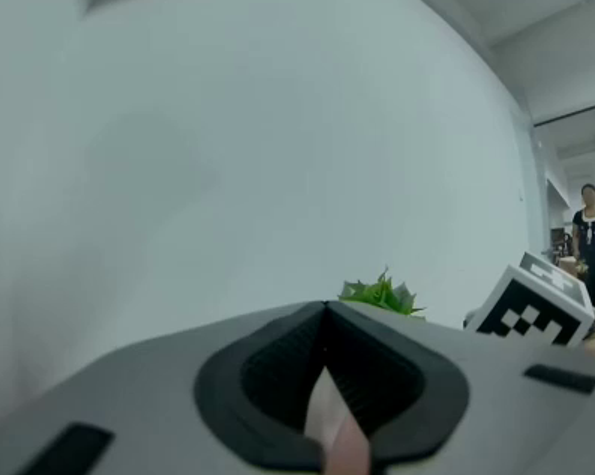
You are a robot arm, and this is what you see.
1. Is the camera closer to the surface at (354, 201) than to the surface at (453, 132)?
yes
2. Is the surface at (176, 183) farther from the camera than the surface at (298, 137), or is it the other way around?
the surface at (298, 137)
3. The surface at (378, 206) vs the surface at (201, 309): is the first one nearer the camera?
no
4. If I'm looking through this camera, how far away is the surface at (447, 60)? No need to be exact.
approximately 78 centimetres
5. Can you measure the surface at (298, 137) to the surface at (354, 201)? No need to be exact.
approximately 21 centimetres
